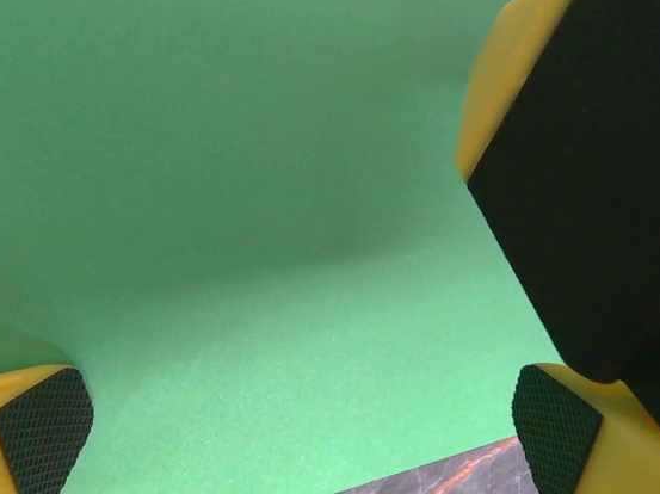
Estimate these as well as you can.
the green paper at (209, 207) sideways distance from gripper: left: 1.8 centimetres
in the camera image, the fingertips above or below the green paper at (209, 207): below
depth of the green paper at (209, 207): 9.5 centimetres
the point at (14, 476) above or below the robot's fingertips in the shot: below
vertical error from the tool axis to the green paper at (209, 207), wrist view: up: 3.1 centimetres
